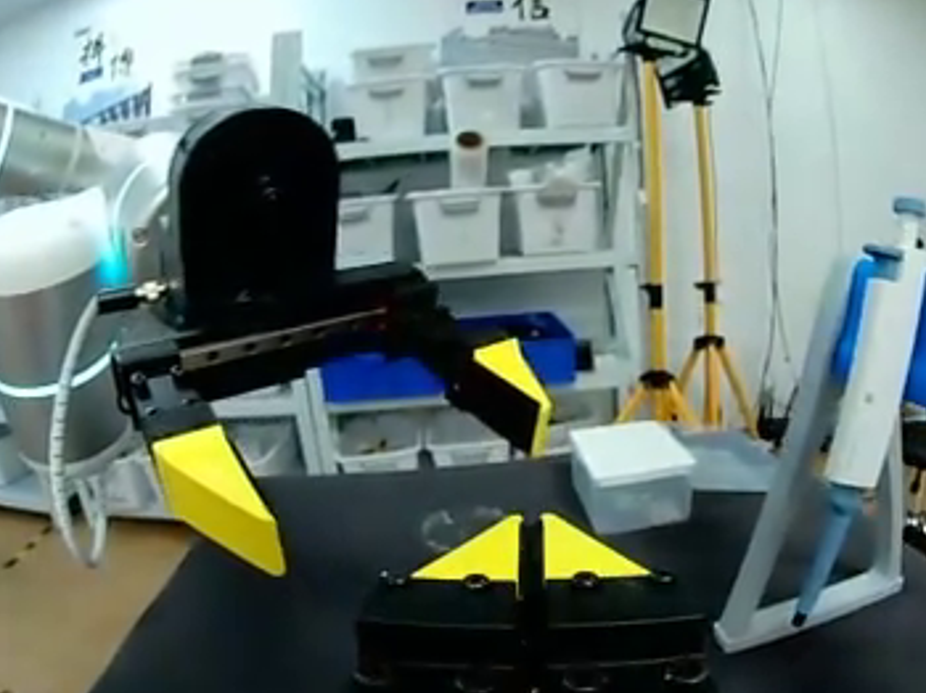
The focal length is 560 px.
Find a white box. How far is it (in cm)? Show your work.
Pixel: (456, 218)
Edges: (415, 229), (497, 225)
Size in pixels = sqrt((497 - 415)**2 + (229 - 225)**2) = 82 px
Real size ~ 25.6 cm
Distance from the camera = focal length * real size / size in pixels = 560 * 25.6 / 82 = 174.8 cm
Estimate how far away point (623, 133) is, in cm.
178.5
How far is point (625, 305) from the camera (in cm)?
228.6
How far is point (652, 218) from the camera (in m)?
1.731
